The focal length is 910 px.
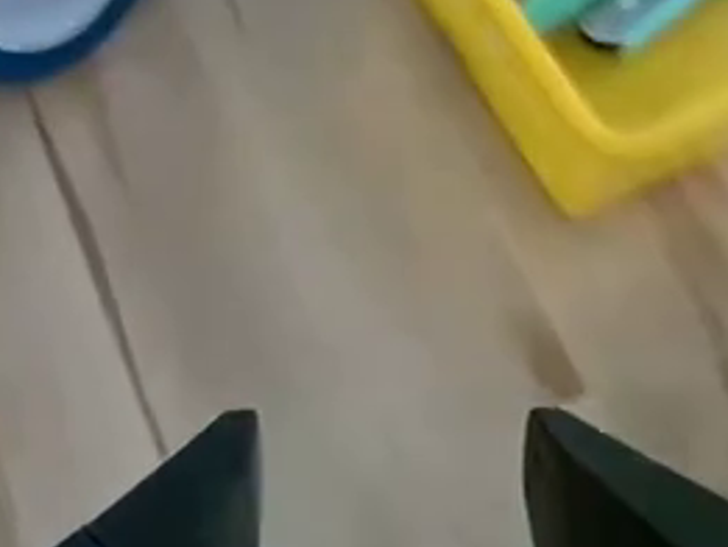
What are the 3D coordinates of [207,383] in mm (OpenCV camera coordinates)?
(-34, 24, 194)

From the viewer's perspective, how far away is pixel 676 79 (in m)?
0.218

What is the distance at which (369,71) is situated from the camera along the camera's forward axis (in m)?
0.223

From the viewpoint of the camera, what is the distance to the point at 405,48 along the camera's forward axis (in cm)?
22.5

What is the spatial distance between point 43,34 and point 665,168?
145 mm

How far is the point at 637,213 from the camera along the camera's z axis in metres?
0.208

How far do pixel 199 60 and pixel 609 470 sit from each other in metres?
0.164

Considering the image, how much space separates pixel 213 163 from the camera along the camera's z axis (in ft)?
0.701

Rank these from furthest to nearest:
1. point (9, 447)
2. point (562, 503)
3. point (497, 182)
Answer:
point (497, 182) > point (9, 447) > point (562, 503)

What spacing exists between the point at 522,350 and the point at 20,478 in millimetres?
110

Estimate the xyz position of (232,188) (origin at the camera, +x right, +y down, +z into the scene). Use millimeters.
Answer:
(-31, -20, 211)

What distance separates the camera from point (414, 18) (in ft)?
0.750

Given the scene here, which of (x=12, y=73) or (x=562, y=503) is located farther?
(x=12, y=73)

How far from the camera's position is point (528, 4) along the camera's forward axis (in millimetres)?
206

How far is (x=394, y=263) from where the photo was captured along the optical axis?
20.4cm

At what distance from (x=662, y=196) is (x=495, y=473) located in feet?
0.245

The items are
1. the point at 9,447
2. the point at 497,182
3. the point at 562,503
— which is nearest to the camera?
the point at 562,503

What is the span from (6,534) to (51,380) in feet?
0.109

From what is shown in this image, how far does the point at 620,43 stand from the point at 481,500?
10.8 centimetres

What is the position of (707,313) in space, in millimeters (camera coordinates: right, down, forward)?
(74, 9, 199)

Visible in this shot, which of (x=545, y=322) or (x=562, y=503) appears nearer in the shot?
(x=562, y=503)

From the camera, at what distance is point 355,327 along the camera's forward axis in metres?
0.198
